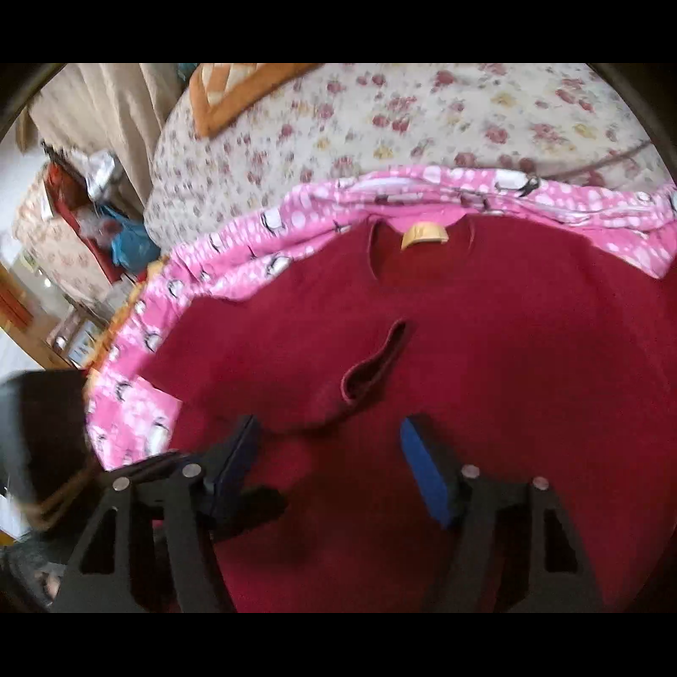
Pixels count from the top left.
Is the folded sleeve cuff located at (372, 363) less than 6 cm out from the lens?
no
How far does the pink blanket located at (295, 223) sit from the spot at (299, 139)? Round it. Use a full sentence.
The actual distance between the spot at (299, 139) and the pink blanket located at (295, 223) is close to 15 cm.
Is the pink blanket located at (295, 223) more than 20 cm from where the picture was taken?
yes
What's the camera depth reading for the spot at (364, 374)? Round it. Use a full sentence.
The camera is separated from the spot at (364, 374) by 14 cm.
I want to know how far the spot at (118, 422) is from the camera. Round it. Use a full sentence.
From where the picture was taken, the spot at (118, 422) is about 34 cm away.
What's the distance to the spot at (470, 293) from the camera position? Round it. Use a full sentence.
The photo places the spot at (470, 293) at a depth of 14 cm.
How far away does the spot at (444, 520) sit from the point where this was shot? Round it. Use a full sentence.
The scene depth at the spot at (444, 520) is 6 cm.
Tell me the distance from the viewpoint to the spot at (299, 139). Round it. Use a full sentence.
In camera coordinates, the spot at (299, 139) has a depth of 30 cm.
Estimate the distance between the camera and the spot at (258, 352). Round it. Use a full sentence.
Looking through the camera, the spot at (258, 352) is about 21 cm away.
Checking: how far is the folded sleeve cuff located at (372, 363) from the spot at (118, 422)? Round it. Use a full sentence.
The real-world distance between the folded sleeve cuff located at (372, 363) and the spot at (118, 422) is approximately 47 cm.
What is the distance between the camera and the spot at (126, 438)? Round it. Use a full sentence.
In this image, the depth of the spot at (126, 438) is roughly 29 cm.
